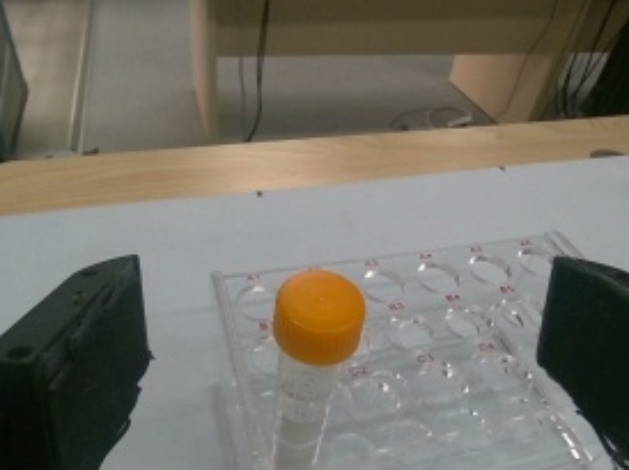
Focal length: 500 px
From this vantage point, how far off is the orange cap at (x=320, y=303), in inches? 4.4 in.
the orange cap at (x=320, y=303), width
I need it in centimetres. 2.0 cm.
